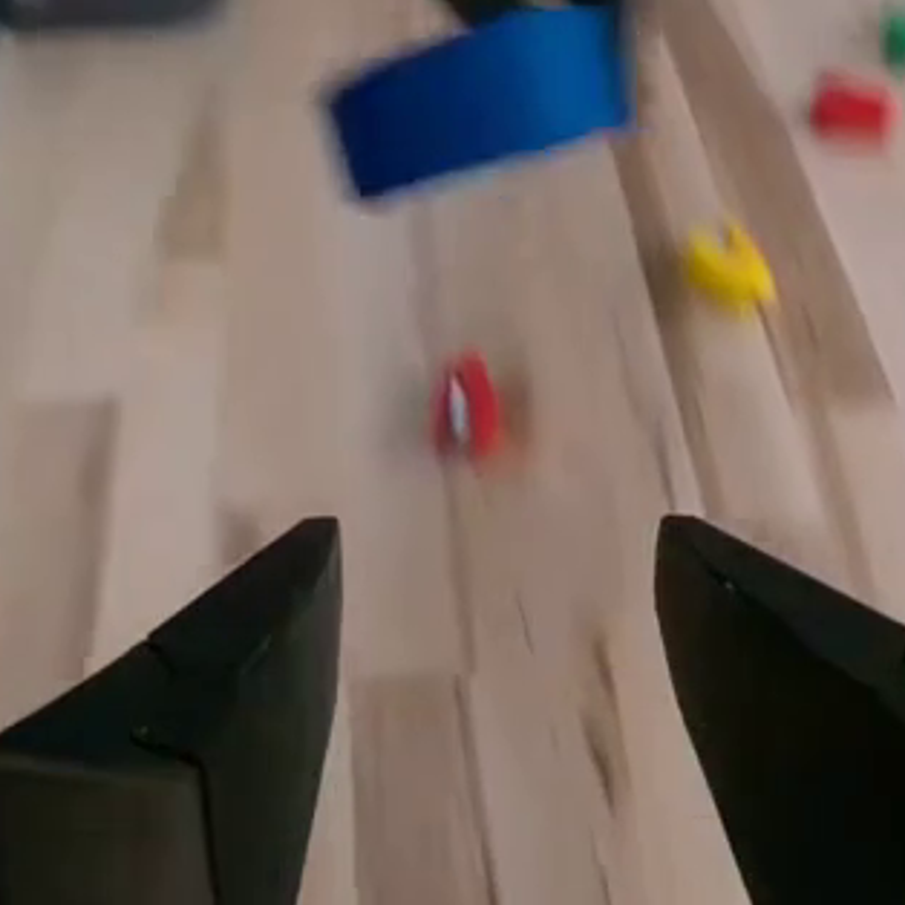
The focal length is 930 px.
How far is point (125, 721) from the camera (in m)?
0.06
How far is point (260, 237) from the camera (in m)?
0.43
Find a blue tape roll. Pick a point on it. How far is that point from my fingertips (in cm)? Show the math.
Where the fingertips would meet: at (512, 550), depth ≈ 10.9 cm
Blue tape roll: at (505, 90), depth ≈ 17.2 cm
Ahead = object depth - fingertip depth = 17.2 - 10.9 = 6.3 cm
Right of the fingertips ≈ 0.5 cm
Down from the fingertips ≈ -7.4 cm
Straight-line distance = √(ahead² + right² + down²) = √(6.3² + 0.5² + (-7.4)²) = 9.7 cm
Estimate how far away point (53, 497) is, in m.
0.36
